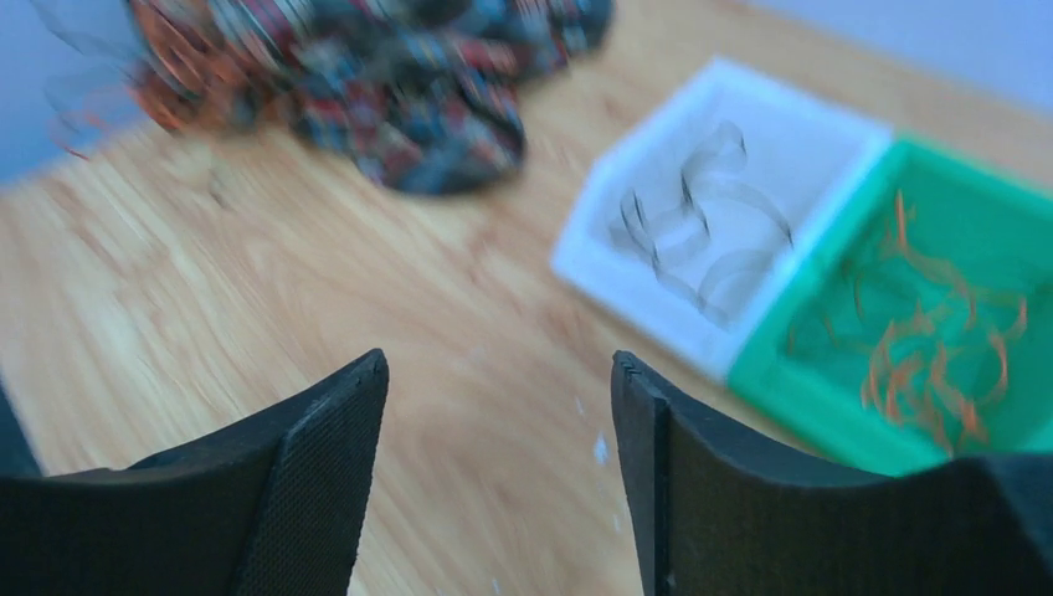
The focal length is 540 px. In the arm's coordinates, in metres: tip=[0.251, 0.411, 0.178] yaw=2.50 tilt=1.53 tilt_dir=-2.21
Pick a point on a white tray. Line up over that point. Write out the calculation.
White tray: at (776, 149)
Spot straight below the gripper: (518, 521)
Offset right in the image ≈ 0.175 m
Offset up in the image ≈ 0.220 m
Image right, in the arm's axes = (cos(yaw), sin(yaw)) = (cos(2.50), sin(2.50)) = (-0.801, 0.598)
Image up, in the arm's axes = (-sin(yaw), cos(yaw)) = (-0.598, -0.801)
Move = offset right · image right + offset up · image up = 0.175 · (-0.801, 0.598) + 0.220 · (-0.598, -0.801) = (-0.272, -0.072) m
New position = tip + move = (0.251, 0.411) + (-0.272, -0.072) = (-0.021, 0.339) m
Length of the move = √((-0.272)² + (-0.072)²) = 0.281 m
Lined up before the move (within 0.02 m)? 0.281 ≥ 0.02, so no
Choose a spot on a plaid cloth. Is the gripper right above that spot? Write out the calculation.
Plaid cloth: at (400, 71)
Spot straight below the gripper: (518, 521)
Offset right in the image ≈ -0.088 m
Offset up in the image ≈ 0.304 m
Image right, in the arm's axes = (cos(yaw), sin(yaw)) = (cos(2.50), sin(2.50)) = (-0.801, 0.598)
Image up, in the arm's axes = (-sin(yaw), cos(yaw)) = (-0.598, -0.801)
Move = offset right · image right + offset up · image up = -0.088 · (-0.801, 0.598) + 0.304 · (-0.598, -0.801) = (-0.111, -0.296) m
New position = tip + move = (0.251, 0.411) + (-0.111, -0.296) = (0.140, 0.115) m
Length of the move = √((-0.111)² + (-0.296)²) = 0.316 m
Lined up (within 0.02 m)? 0.316 ≥ 0.02, so no
